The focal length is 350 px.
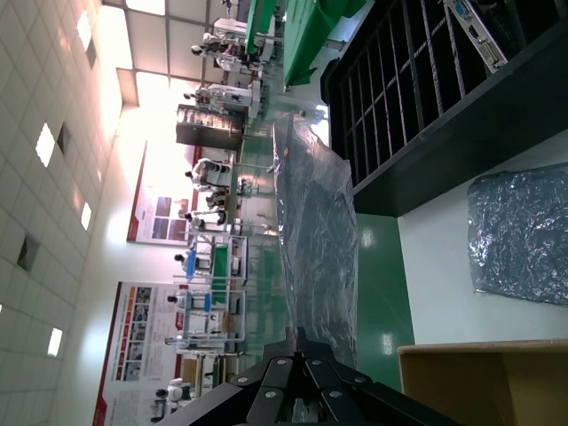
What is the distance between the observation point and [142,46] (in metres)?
7.789

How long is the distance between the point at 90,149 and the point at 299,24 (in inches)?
268.31

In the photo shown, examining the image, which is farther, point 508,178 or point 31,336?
point 31,336

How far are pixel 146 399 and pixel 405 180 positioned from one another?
783.3cm

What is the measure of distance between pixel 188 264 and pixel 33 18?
4.404 meters

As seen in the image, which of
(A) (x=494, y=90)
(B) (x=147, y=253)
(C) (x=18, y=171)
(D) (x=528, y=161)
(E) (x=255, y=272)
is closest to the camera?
(A) (x=494, y=90)

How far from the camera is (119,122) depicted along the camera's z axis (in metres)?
8.805

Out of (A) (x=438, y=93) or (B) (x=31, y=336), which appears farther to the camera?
(B) (x=31, y=336)

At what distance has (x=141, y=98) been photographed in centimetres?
900.9

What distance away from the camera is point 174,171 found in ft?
28.385

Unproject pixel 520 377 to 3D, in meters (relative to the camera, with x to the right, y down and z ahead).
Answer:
(0.298, 0.207, 0.429)

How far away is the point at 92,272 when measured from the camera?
24.481 ft

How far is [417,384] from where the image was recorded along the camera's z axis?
41.0 centimetres

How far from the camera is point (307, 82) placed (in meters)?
1.961

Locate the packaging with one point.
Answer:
(315,223)

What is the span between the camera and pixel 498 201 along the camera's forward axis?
47.4cm

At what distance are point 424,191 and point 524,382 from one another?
0.302 meters

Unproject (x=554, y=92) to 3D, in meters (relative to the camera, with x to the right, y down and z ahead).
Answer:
(0.272, -0.118, 0.343)
